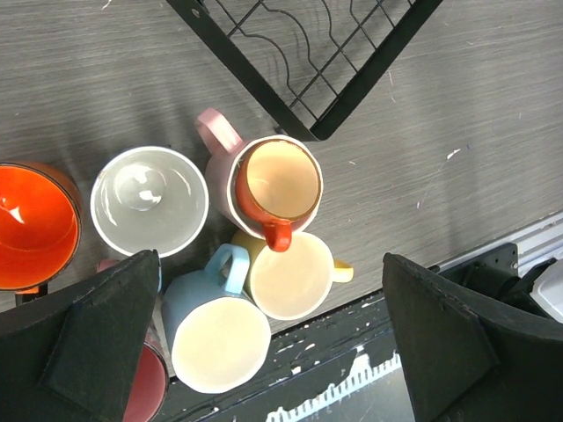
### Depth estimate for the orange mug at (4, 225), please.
0.314 m

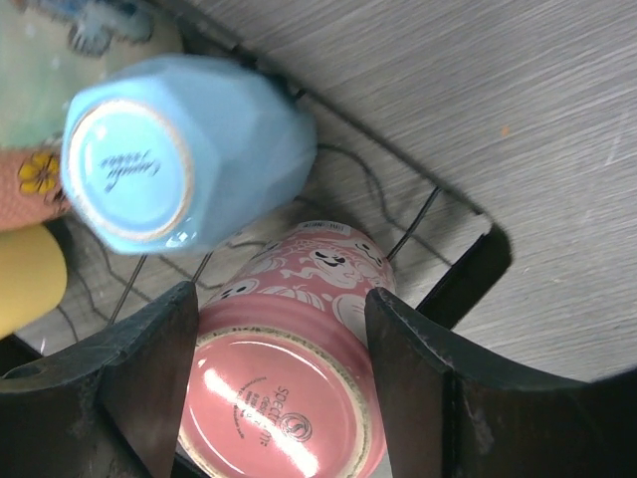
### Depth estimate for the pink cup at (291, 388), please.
0.142 m

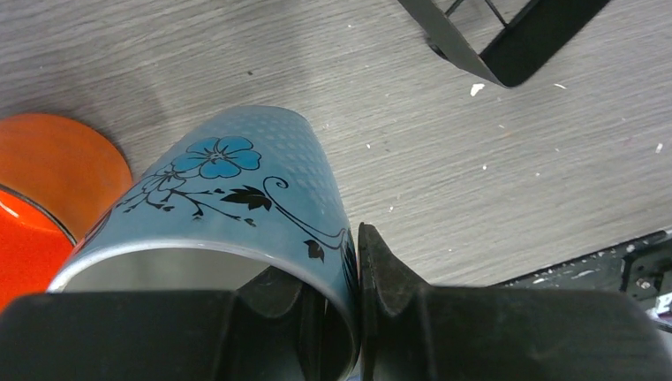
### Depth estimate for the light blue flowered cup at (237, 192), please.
0.094 m

